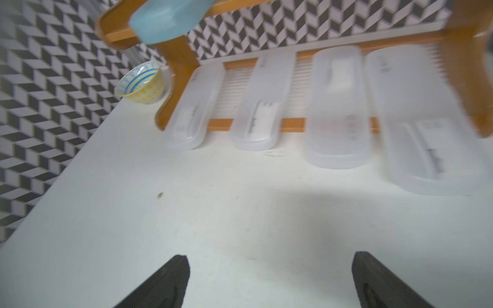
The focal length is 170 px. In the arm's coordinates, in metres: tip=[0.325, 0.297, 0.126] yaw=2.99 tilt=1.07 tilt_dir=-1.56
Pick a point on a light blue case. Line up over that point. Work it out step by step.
Light blue case: at (163, 19)
Spot straight below the gripper: (286, 269)
Offset right in the image: about -0.073 m
Offset up in the image: about 0.170 m
Image right, in the arm's axes = (cos(yaw), sin(yaw)) = (cos(2.99), sin(2.99)) = (-0.989, 0.151)
Image up, in the arm's axes = (-sin(yaw), cos(yaw)) = (-0.151, -0.989)
Move = offset right * image right + offset up * image up = -0.073 * (-0.989, 0.151) + 0.170 * (-0.151, -0.989) = (0.047, -0.179) m
Goal = tip + move = (0.325, 0.297) + (0.047, -0.179) = (0.372, 0.118) m
Length of the move = sqrt(0.047^2 + (-0.179)^2) = 0.185 m
Lined up already (within 0.02 m)? 0.185 >= 0.02, so no
